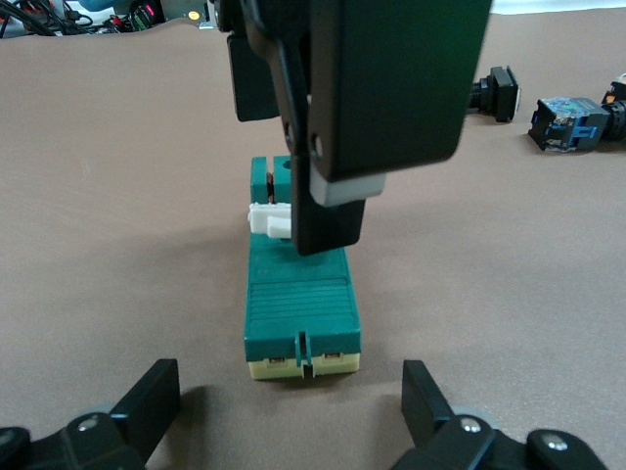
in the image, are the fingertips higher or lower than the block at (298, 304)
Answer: The fingertips are lower in the image.
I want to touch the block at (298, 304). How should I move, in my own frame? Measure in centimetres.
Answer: 0 centimetres to the right, 4 centimetres up and 1 centimetre back in the hand's frame.
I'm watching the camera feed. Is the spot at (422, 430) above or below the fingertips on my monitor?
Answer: The spot at (422, 430) appears below the fingertips in the picture.
